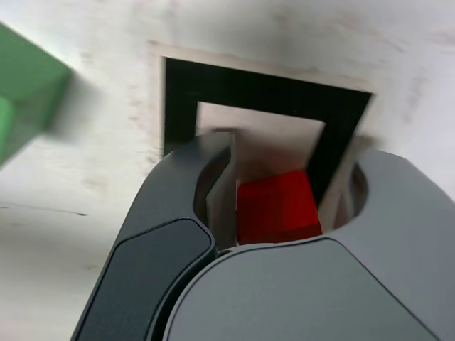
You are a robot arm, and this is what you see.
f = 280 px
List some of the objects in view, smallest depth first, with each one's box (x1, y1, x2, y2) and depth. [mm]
- green block: [0, 24, 70, 164], 106 mm
- black square frame: [164, 58, 372, 205], 128 mm

